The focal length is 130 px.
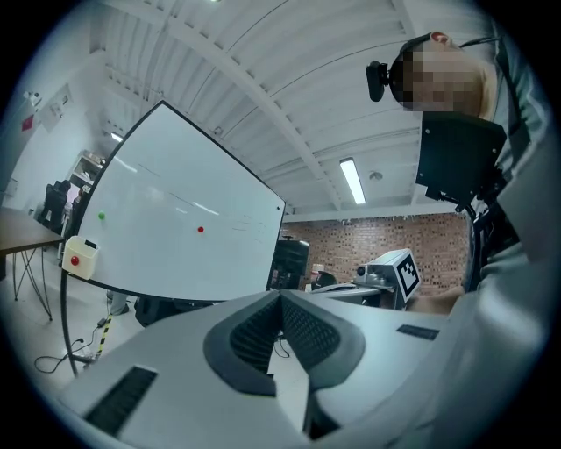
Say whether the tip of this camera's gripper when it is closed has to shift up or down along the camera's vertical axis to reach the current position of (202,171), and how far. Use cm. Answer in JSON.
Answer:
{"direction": "up", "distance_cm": 37.3}

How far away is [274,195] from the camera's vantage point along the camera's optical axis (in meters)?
1.366

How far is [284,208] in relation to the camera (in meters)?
1.494

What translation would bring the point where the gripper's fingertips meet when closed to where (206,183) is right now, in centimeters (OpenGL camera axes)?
(-50.0, 29.5, -66.6)

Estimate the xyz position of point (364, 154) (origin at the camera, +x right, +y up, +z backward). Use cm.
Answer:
(160.2, 129.4, -219.4)

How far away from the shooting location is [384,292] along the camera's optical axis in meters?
0.164

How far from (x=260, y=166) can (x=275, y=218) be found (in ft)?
7.711

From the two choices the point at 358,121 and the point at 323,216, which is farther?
the point at 323,216

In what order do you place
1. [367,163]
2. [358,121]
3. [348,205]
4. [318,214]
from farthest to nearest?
[318,214] > [348,205] > [367,163] > [358,121]

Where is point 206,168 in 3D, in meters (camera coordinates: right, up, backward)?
(-0.501, 0.344, -0.774)

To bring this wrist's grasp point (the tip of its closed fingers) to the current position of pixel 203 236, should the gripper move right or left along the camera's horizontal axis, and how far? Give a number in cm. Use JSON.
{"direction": "left", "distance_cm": 49.7}

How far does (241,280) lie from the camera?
38.15 inches

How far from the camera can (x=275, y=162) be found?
3.007m

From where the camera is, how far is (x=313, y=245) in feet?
12.966

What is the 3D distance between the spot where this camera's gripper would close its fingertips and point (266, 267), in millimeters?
1189

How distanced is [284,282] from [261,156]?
3285 mm

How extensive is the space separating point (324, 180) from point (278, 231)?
2136mm

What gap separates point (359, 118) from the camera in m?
1.578

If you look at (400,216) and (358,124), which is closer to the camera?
(358,124)

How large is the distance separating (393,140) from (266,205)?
2411 mm

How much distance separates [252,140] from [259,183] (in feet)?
6.126

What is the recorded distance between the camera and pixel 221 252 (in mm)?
847

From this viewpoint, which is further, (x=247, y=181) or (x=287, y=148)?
(x=287, y=148)

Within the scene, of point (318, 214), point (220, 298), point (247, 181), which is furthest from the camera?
point (318, 214)

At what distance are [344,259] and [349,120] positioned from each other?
3.125 meters

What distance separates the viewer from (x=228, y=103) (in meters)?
1.710

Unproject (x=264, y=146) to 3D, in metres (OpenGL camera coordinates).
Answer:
(-0.380, 1.584, -2.570)
